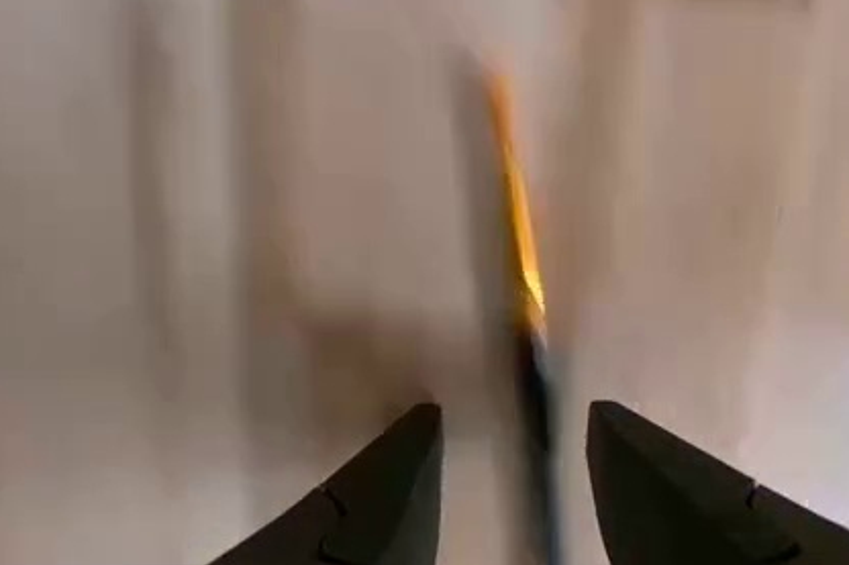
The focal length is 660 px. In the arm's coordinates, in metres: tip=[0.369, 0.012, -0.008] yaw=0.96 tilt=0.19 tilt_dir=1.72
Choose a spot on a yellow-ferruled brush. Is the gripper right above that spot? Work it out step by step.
Yellow-ferruled brush: at (527, 313)
Going straight down, the gripper lands at: (522, 419)
Gap right in the image ≈ 0.000 m
Gap up in the image ≈ 0.019 m
Image right, in the arm's axes = (cos(yaw), sin(yaw)) = (cos(0.96), sin(0.96)) = (0.574, 0.819)
Image up, in the arm's axes = (-sin(yaw), cos(yaw)) = (-0.819, 0.574)
Move = gap right × image right + gap up × image up = 0.000 × (0.574, 0.819) + 0.019 × (-0.819, 0.574) = (-0.016, 0.011) m
New position = tip + move = (0.369, 0.012) + (-0.016, 0.011) = (0.353, 0.023) m
Distance to move = √((-0.016)² + 0.011²) = 0.019 m
Lined up (within 0.02 m)? 0.019 < 0.02, so yes
